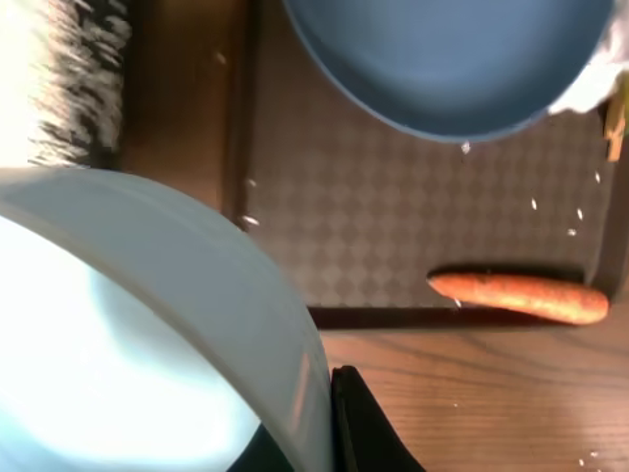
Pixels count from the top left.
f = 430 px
| pixel (571, 311) ↔ pixel (501, 66) distance (inches) | 6.9 |
| pixel (535, 412) camera range (inches) | 13.2 |
| pixel (501, 66) distance to camera (inches) | 10.4 |
| pixel (571, 311) range from camera (inches) | 11.5 |
| pixel (400, 334) depth (inches) | 11.6 |
| camera depth of pixel (406, 349) (inches) | 11.7 |
| pixel (156, 416) range from camera (inches) | 4.5 |
| pixel (311, 155) z distance from camera (inches) | 10.3 |
